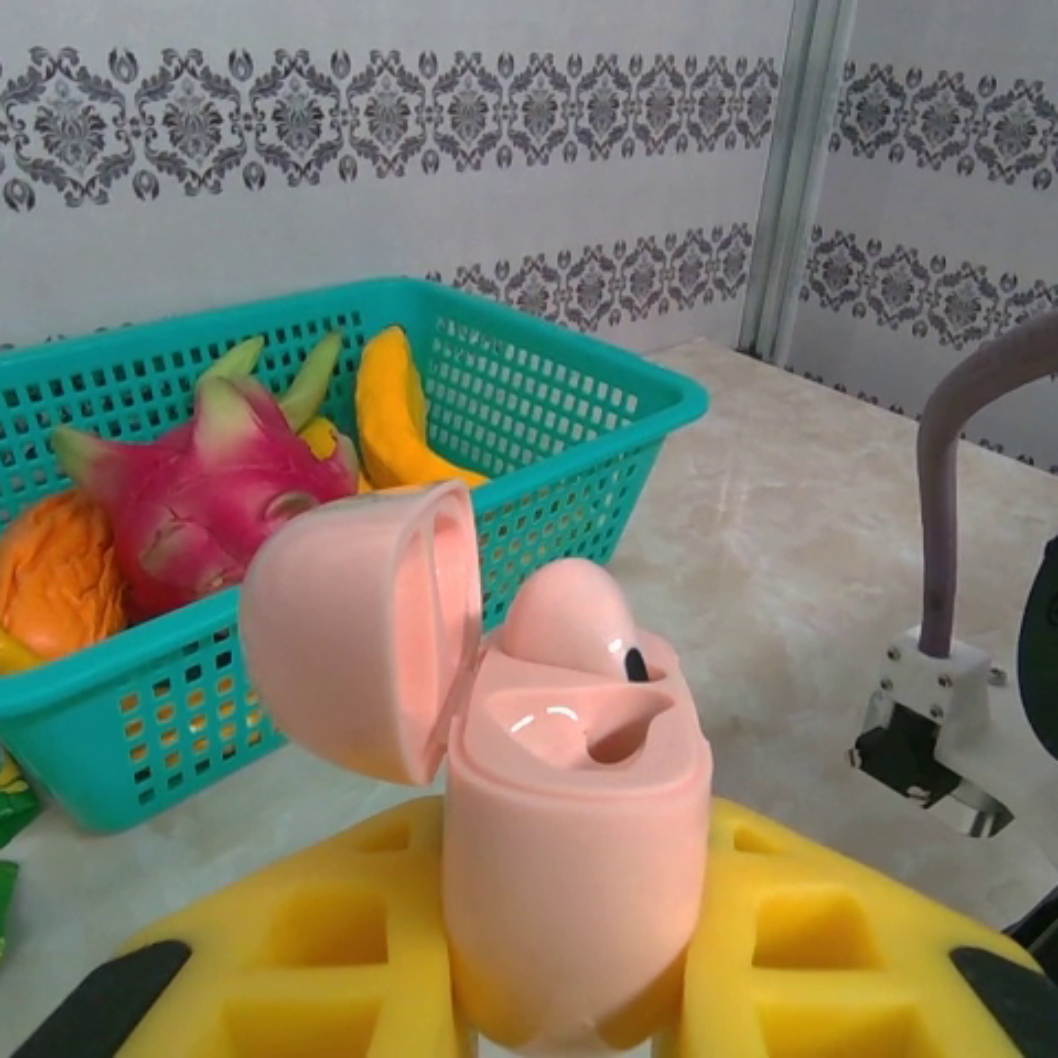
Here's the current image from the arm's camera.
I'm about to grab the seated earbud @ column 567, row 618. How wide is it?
1.2 centimetres
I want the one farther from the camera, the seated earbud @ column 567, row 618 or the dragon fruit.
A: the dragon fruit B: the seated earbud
A
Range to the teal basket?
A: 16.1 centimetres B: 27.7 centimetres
B
